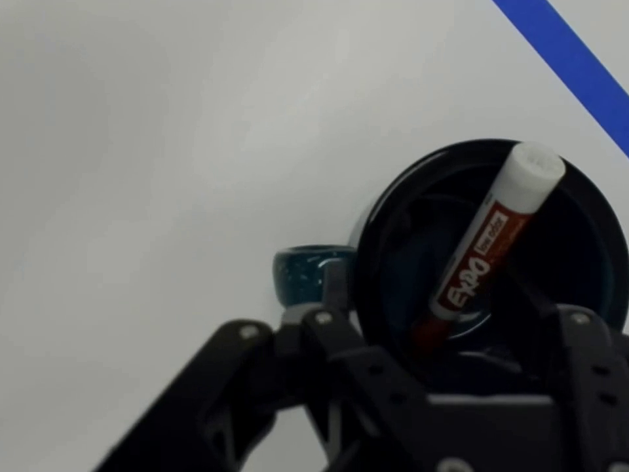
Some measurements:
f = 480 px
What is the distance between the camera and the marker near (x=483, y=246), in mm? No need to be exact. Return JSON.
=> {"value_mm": 175}
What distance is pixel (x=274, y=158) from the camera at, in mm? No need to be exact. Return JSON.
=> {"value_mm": 259}
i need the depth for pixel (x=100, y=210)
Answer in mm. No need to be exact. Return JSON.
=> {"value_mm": 259}
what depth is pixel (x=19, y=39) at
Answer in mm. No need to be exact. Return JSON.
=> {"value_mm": 255}
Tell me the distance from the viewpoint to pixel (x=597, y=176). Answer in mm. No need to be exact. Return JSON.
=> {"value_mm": 262}
